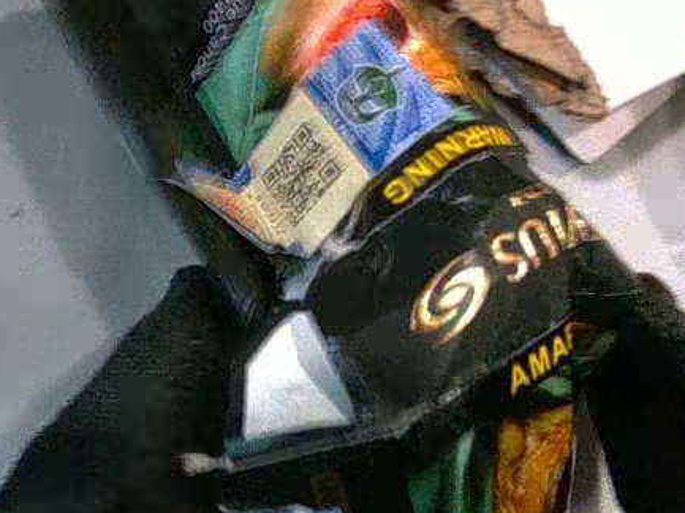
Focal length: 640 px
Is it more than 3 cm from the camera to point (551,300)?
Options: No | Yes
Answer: Yes
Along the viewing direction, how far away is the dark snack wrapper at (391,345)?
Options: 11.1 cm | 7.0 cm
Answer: 7.0 cm
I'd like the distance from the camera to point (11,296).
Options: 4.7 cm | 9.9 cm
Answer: 9.9 cm
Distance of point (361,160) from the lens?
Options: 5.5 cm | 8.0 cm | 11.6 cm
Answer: 8.0 cm
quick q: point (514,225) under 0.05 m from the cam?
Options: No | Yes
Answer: No
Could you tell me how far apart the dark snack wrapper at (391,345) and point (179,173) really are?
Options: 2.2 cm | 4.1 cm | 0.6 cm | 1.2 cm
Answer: 4.1 cm
